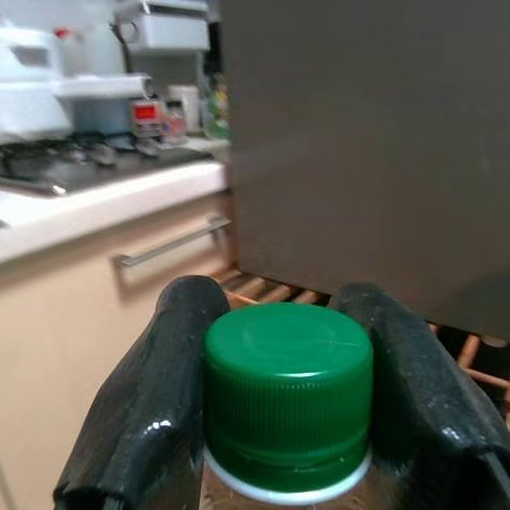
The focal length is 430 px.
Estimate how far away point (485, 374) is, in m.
0.452
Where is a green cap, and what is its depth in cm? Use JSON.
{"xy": [288, 396], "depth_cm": 6.0}
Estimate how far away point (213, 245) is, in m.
0.688
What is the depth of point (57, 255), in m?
0.497
